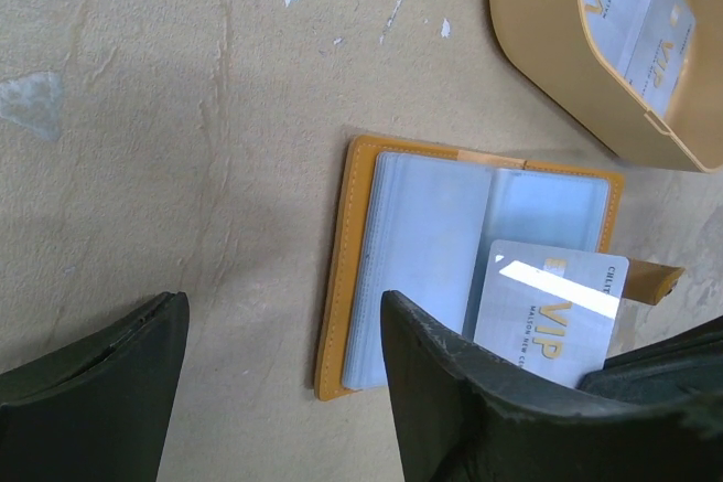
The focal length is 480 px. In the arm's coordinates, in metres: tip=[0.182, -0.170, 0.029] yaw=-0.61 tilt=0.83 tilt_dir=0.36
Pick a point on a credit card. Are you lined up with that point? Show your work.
Credit card: at (550, 310)
Spot straight below the gripper: (252, 284)
Error right in the picture ≈ 0.125 m
Error up in the picture ≈ -0.023 m
Picture right, in the arm's axes = (cos(yaw), sin(yaw)) = (cos(-0.61), sin(-0.61)) = (0.820, -0.573)
Picture up, in the arm's axes = (-sin(yaw), cos(yaw)) = (0.573, 0.820)
Move = error right × picture right + error up × picture up = 0.125 × (0.820, -0.573) + (-0.023) × (0.573, 0.820) = (0.089, -0.090) m
Goal = tip + move = (0.182, -0.170) + (0.089, -0.090) = (0.271, -0.260) m
Length of the move = √(0.089² + (-0.090)²) = 0.127 m
Lined up (within 0.02 m)? 0.127 ≥ 0.02, so no
